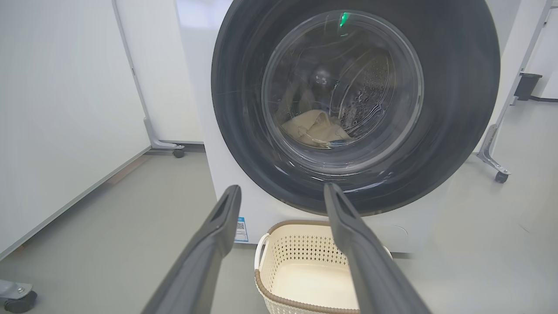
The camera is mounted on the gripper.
> Depth estimate for the basket at 314,282, please. Tell me briefly.
The basket at 314,282 sits about 58 cm away.
> Depth estimate for the surface at 363,97, please. Tell me briefly.
The surface at 363,97 sits about 48 cm away.
> Depth estimate for the surface at 58,26, please. Tell me briefly.
The surface at 58,26 sits about 65 cm away.
> Depth estimate for the surface at 300,99, please. Tell me briefly.
The surface at 300,99 sits about 51 cm away.
> Depth estimate for the surface at 416,130, please. Tell me briefly.
The surface at 416,130 sits about 43 cm away.
> Depth estimate for the surface at 444,94, please. Tell me briefly.
The surface at 444,94 sits about 38 cm away.
